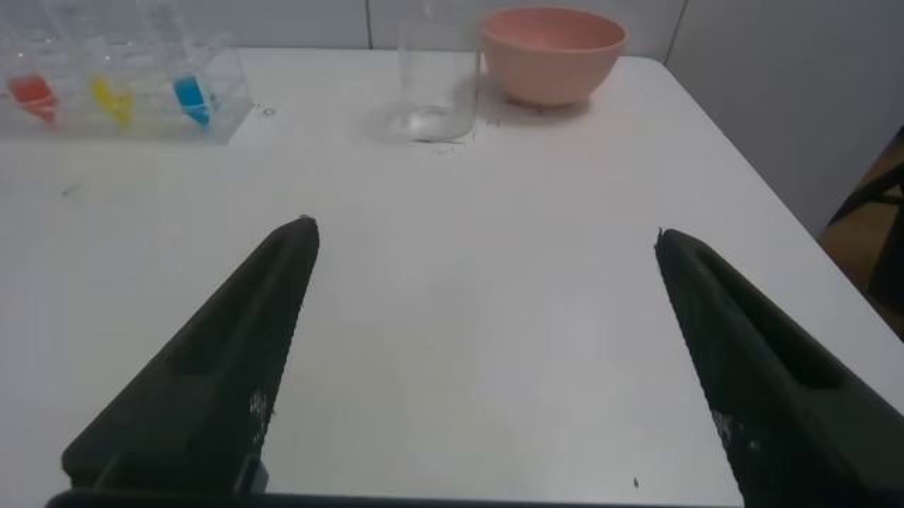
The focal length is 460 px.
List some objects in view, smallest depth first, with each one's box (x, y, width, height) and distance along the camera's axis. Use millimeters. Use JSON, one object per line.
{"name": "clear tube", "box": [44, 0, 90, 126], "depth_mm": 372}
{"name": "clear glass cup", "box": [398, 0, 82, 141], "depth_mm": 382}
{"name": "clear tube", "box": [136, 0, 74, 126], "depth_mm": 409}
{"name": "pink bowl", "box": [482, 7, 145, 99], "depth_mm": 423}

